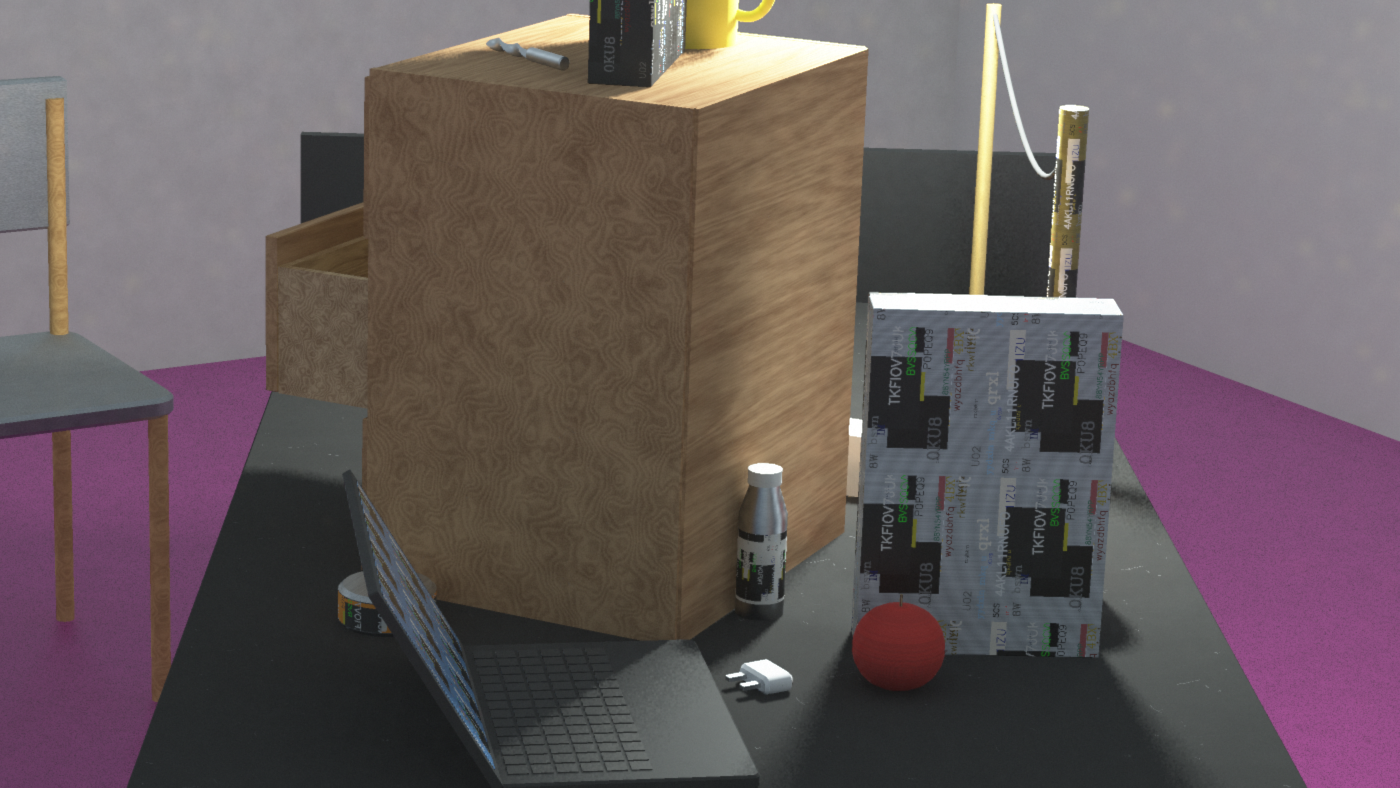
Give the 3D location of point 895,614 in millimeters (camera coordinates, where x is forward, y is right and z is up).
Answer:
(2587, 161, -182)

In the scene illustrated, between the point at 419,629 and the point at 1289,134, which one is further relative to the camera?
the point at 1289,134

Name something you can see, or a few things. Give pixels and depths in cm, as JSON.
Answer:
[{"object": "box", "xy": [989, 467], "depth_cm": 265.2}, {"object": "laptop", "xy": [558, 693], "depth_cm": 254.3}]

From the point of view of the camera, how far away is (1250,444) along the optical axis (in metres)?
6.028

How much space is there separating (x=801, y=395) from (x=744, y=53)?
314 mm

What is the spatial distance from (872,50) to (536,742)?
471.7 cm

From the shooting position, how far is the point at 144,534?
5.283 meters

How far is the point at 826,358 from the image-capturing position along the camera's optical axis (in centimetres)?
290.2

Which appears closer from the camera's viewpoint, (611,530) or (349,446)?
(611,530)

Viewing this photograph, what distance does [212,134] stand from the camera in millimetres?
6205

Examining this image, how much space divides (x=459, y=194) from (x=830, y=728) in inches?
22.02

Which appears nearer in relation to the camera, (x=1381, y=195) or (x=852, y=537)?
(x=852, y=537)

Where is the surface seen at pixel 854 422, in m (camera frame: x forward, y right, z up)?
(3.143, 0.155, -0.029)

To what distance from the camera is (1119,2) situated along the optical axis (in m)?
6.639

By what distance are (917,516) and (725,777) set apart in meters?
0.368

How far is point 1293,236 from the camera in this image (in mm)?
6270

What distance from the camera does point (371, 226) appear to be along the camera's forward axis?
272.5 cm

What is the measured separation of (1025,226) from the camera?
385.9cm
